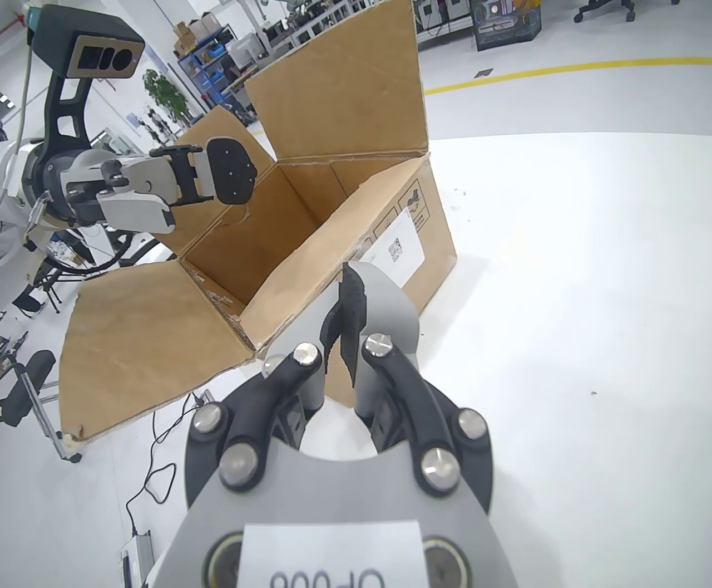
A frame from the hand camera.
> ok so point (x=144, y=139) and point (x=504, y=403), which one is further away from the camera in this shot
point (x=144, y=139)
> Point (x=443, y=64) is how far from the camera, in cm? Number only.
235.5
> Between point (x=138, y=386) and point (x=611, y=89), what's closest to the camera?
point (x=138, y=386)
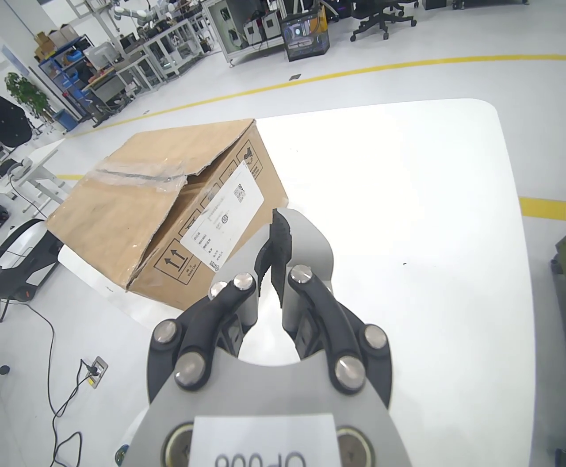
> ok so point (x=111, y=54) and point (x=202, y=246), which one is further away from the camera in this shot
point (x=111, y=54)
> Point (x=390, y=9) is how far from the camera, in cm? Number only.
226.6
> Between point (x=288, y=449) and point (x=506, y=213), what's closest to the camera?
point (x=288, y=449)
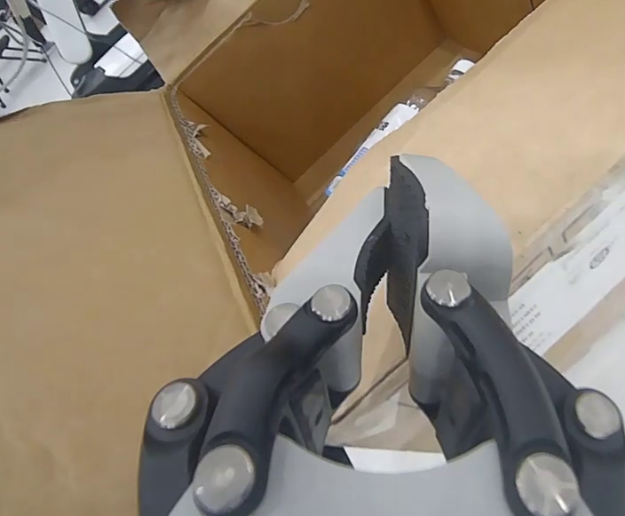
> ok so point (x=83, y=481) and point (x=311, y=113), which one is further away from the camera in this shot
point (x=311, y=113)
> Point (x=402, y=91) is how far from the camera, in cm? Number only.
40.1
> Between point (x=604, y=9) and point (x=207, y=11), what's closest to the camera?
point (x=604, y=9)
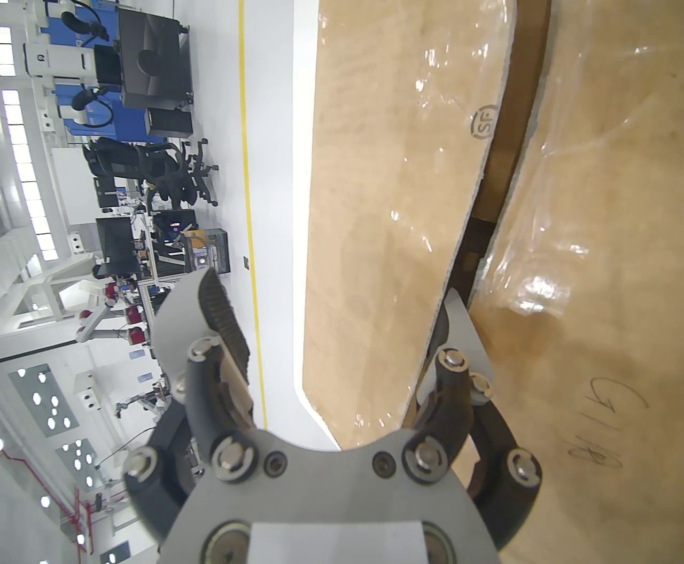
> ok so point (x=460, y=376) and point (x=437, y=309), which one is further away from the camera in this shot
point (x=437, y=309)
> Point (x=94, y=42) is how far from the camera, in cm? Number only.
228.8
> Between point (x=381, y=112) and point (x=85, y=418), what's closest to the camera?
point (x=381, y=112)
